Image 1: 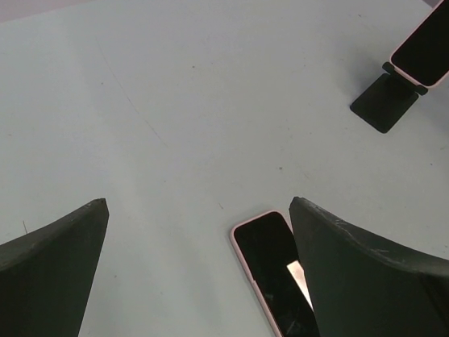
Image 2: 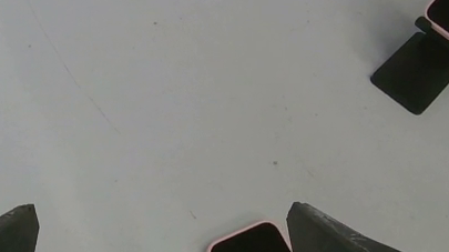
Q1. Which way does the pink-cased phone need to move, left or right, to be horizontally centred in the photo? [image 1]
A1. Left.

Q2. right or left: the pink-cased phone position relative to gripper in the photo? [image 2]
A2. Right.

